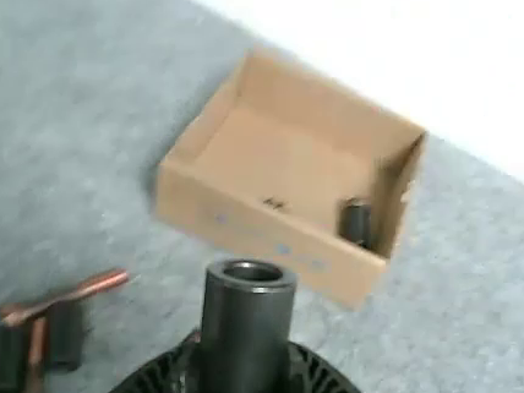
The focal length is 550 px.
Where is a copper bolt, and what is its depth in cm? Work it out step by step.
Position in the image: (15, 314)
Edges: (1, 318), (128, 276)
Size in the image = sqrt((128 - 1)**2 + (318 - 276)**2) = 134 px
Actual size ~ 7.1 cm
Depth = focal length * actual size / size in the image = 550 * 7.1 / 134 = 29.1 cm
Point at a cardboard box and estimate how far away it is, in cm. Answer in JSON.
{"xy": [282, 136], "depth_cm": 44.5}
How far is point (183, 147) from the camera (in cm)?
35.7
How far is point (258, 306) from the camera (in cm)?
10.3
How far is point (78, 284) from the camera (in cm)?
31.5
